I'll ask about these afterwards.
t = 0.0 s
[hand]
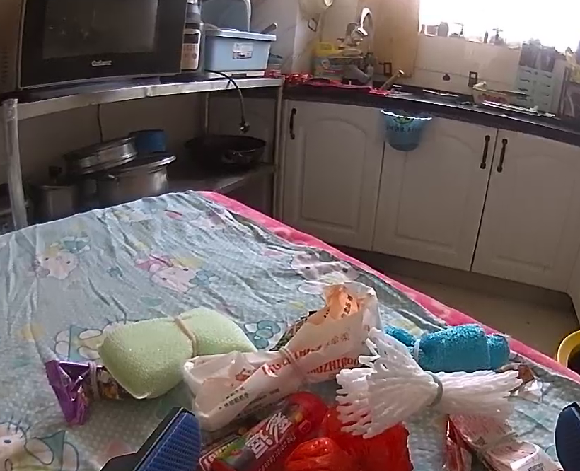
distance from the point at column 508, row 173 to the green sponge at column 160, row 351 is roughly 147 centimeters
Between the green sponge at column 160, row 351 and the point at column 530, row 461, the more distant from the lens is the green sponge at column 160, row 351.
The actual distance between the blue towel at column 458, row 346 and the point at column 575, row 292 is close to 140 centimeters.
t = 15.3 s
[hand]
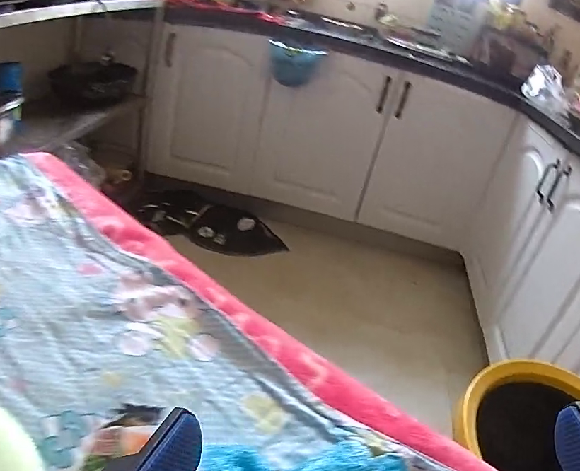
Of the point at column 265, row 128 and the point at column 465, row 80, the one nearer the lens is the point at column 465, row 80.
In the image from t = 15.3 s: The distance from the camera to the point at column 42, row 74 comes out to 131 centimeters.
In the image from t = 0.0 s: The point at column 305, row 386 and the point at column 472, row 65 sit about 198 centimeters from each other.
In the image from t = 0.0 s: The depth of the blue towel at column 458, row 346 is 34 centimeters.
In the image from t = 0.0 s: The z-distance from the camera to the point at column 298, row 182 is 182 centimeters.
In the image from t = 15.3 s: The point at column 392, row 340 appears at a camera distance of 124 centimeters.
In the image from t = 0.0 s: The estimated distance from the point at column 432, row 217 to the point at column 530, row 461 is 149 centimeters.
